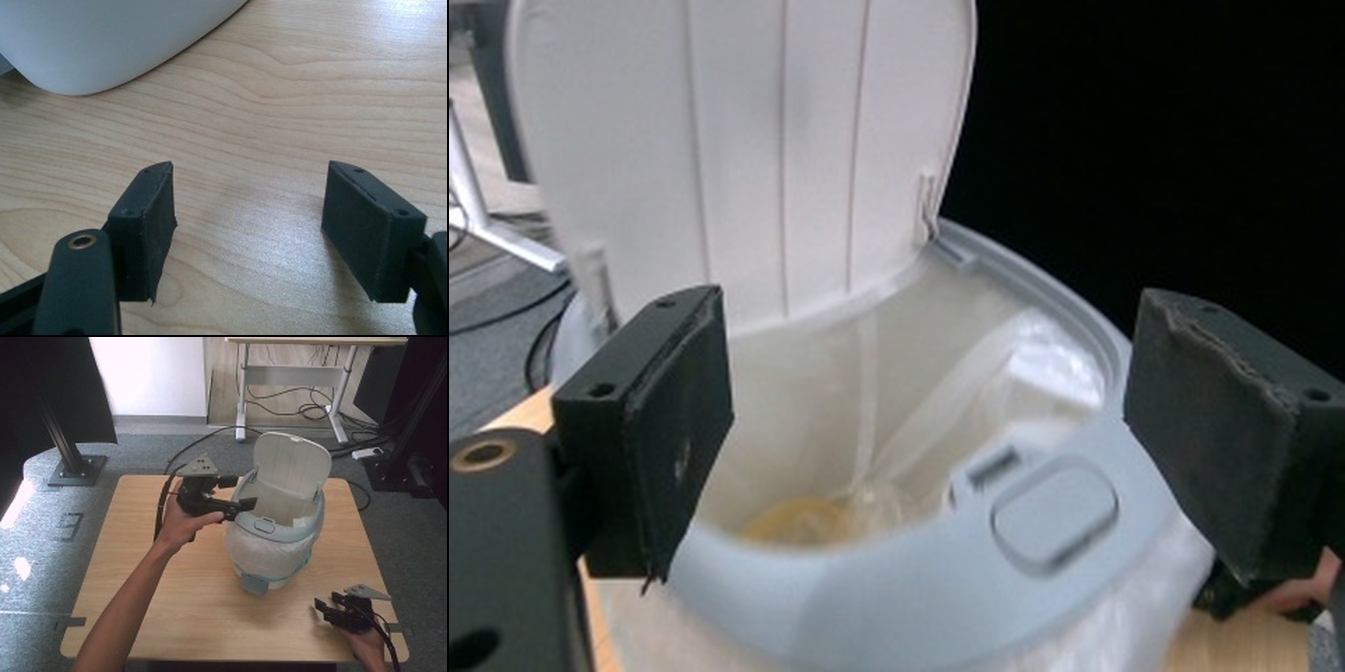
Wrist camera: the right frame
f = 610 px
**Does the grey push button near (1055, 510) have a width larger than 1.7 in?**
No.

